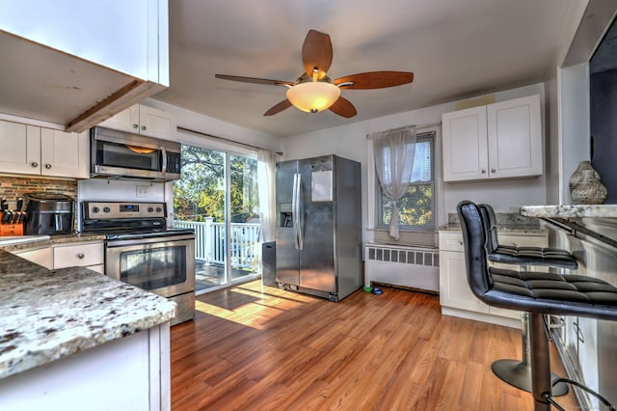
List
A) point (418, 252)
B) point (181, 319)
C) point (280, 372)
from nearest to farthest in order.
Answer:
point (280, 372), point (181, 319), point (418, 252)

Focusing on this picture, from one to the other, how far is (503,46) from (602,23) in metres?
0.65

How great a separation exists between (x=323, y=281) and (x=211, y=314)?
1282mm

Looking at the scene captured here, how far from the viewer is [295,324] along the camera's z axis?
2.62 meters

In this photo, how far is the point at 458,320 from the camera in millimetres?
2662

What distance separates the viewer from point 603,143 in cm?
184

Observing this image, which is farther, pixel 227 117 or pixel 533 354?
pixel 227 117

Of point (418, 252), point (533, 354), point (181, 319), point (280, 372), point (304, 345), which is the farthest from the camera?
point (418, 252)

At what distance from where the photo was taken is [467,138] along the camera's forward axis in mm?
2896

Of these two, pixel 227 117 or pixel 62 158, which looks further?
pixel 227 117

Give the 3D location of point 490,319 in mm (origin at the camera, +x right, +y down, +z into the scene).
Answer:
(1684, 1059, 2607)

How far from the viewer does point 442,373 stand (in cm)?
184

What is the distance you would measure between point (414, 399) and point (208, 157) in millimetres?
3346

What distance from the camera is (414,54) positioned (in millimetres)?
2295

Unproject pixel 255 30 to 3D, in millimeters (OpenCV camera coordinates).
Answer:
(-365, -1215, 1953)

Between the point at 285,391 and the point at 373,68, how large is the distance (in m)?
2.58

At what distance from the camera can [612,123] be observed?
1738 millimetres

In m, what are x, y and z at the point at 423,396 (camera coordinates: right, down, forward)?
(0.67, 1.11, 1.64)

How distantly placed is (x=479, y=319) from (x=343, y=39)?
108 inches

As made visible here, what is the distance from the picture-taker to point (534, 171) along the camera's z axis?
2.61 meters

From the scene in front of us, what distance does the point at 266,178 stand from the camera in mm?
4273

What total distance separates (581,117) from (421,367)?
6.87ft

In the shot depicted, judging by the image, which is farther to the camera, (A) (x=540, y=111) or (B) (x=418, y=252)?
(B) (x=418, y=252)
